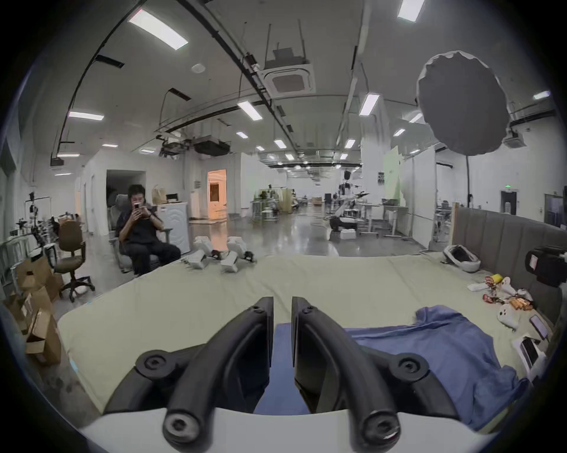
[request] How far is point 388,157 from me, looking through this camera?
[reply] 3.61 m
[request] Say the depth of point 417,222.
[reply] 2.68 m
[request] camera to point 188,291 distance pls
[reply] 0.59 m
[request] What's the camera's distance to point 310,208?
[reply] 6.97 m
